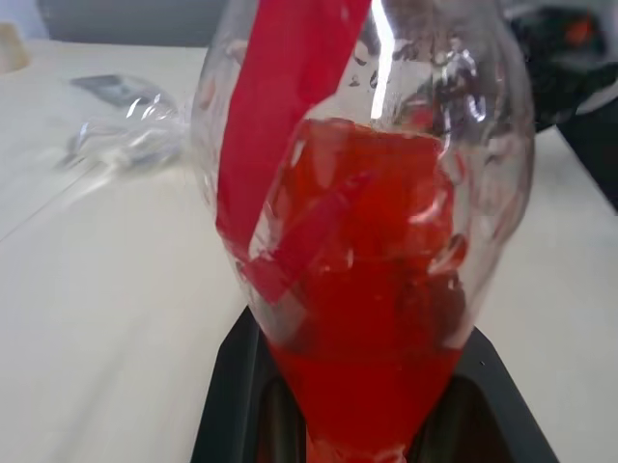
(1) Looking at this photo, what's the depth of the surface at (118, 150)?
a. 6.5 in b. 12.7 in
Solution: b
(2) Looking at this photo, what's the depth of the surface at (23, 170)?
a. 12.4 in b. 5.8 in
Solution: a
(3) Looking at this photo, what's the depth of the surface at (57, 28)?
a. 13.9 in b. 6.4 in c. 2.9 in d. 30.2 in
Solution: d
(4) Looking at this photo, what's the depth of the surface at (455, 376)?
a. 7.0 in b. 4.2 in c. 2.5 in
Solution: c
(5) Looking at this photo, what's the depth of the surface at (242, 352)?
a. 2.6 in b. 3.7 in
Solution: a
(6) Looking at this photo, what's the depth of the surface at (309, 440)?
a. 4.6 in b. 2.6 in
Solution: b
